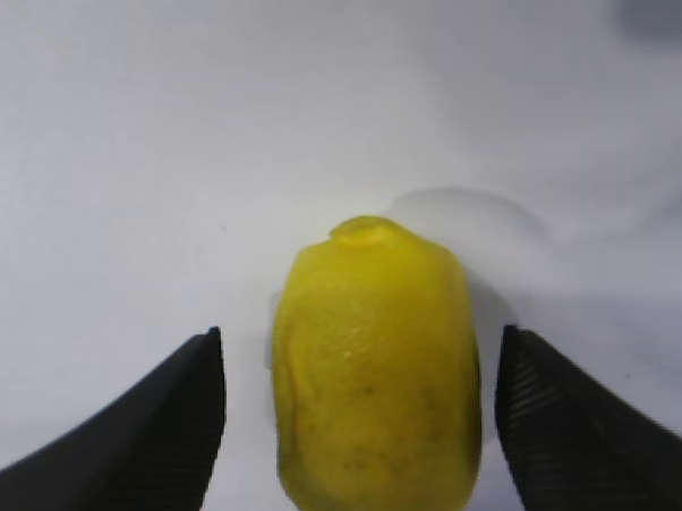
How far is the small bright yellow oval lemon @ <374, 398> from the end effector fingertips? 2.6 centimetres.
